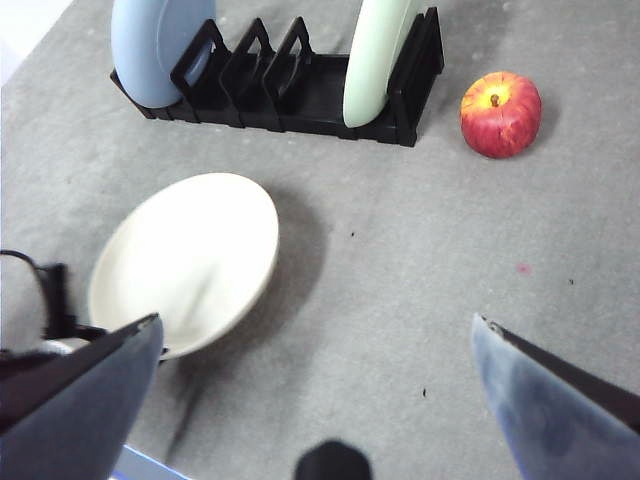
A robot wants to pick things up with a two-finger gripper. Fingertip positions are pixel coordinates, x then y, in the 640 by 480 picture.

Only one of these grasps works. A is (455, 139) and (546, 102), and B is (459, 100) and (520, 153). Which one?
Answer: A

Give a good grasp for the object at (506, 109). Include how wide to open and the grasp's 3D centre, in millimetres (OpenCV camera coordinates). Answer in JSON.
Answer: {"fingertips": [[448, 123], [553, 115]], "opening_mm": 90, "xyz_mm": [158, -110, 418]}

